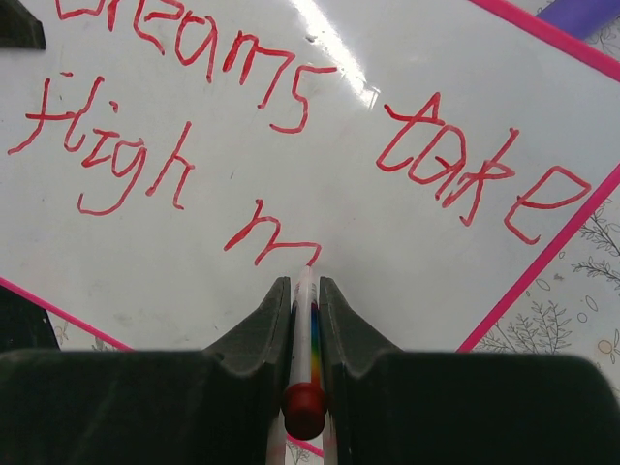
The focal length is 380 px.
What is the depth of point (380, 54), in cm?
16.6
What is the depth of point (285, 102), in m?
0.181
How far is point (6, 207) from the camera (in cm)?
23.8
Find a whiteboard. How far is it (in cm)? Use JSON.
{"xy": [139, 239], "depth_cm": 22.7}
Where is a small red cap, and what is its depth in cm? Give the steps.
Pixel: (304, 406)
Edge pixels: (304, 383), (304, 440)
Span in pixels = 440 - 383 = 57 px
Physical span ~ 1.2 cm
Depth = focal length * physical span / span in pixels = 380 * 1.2 / 57 = 8.0 cm
